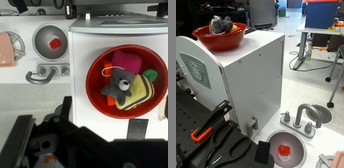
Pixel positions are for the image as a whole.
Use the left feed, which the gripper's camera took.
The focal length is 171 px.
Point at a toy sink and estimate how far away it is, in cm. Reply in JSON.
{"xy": [41, 42], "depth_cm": 74.7}
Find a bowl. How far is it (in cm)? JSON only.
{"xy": [94, 84], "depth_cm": 35.6}
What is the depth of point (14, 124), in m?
0.107
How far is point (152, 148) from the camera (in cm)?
9.0
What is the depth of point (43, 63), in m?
0.765
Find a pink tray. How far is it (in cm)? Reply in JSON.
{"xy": [5, 56], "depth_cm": 73.3}
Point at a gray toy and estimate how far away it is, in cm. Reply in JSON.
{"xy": [118, 85], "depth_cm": 31.0}
